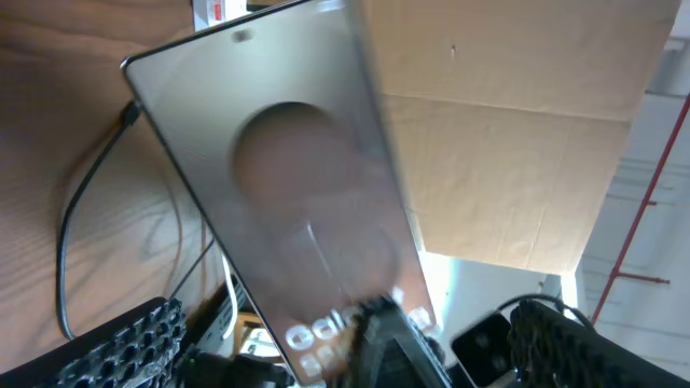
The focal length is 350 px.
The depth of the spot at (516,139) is 32.5 in.
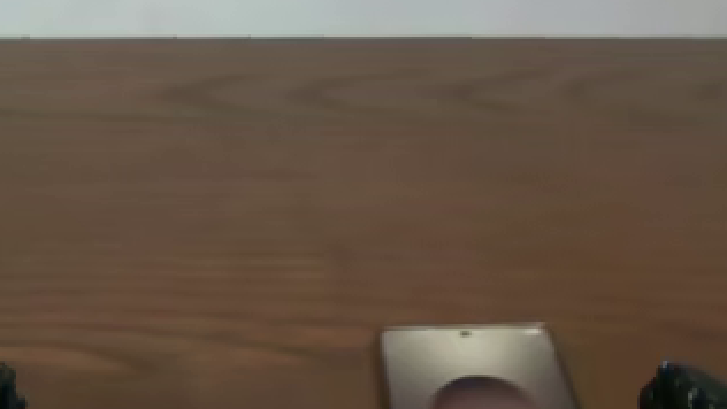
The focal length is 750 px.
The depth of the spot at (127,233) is 15.4 in.
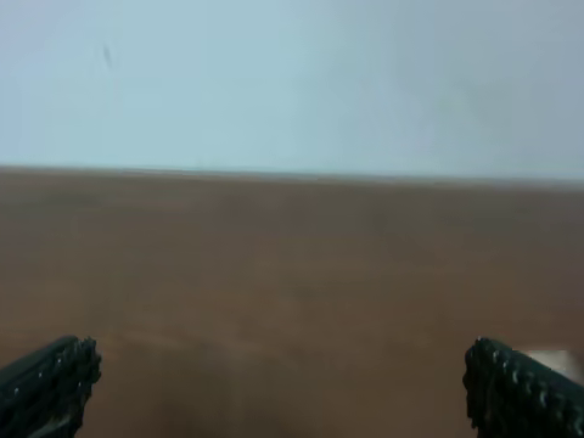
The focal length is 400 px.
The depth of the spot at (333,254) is 16.9 in.
